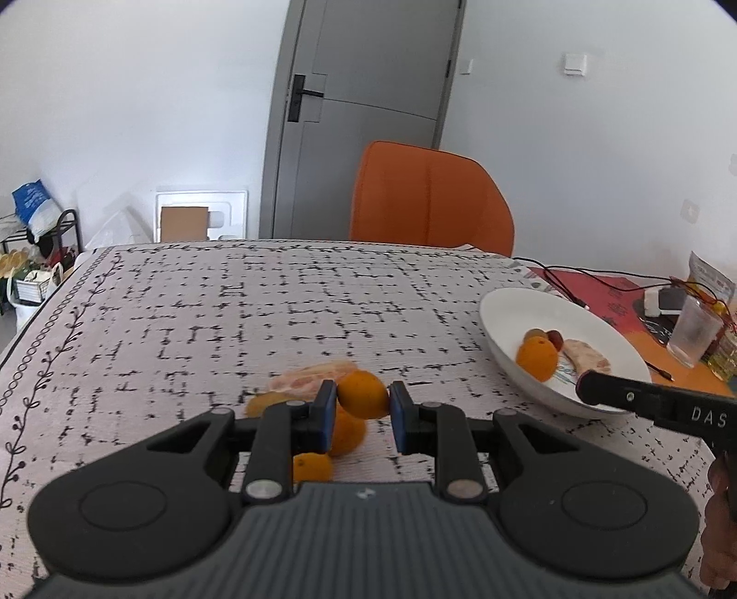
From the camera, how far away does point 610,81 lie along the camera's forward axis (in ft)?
2.216

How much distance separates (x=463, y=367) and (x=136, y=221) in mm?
1565

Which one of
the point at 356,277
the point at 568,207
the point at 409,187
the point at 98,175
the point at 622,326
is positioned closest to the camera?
the point at 356,277

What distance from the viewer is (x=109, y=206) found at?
1.287m

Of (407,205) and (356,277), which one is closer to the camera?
(356,277)

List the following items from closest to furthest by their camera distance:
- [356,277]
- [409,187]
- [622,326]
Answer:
1. [356,277]
2. [622,326]
3. [409,187]

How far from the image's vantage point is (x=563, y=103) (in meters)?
0.882

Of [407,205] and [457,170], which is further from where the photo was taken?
[457,170]

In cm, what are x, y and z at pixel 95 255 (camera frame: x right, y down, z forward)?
(-36.7, -7.2, 35.5)

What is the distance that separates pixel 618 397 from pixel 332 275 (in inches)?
12.60

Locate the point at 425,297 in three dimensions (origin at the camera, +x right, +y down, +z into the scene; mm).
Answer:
(68, -12, 388)

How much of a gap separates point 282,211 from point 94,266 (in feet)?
4.415

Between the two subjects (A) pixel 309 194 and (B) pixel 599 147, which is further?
(A) pixel 309 194

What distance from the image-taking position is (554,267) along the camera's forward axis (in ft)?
2.064

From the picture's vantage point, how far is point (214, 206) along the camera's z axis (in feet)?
4.844

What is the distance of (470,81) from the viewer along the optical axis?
1.340m

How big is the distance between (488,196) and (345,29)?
1150 millimetres

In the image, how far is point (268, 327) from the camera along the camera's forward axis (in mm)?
289

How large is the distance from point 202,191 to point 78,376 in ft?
4.897

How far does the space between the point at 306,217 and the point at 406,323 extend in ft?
4.753

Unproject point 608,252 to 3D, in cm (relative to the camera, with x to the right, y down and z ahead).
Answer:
(71.6, -16.5, 81.8)

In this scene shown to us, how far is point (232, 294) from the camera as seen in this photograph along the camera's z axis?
1.091 ft

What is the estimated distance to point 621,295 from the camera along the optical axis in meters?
0.596
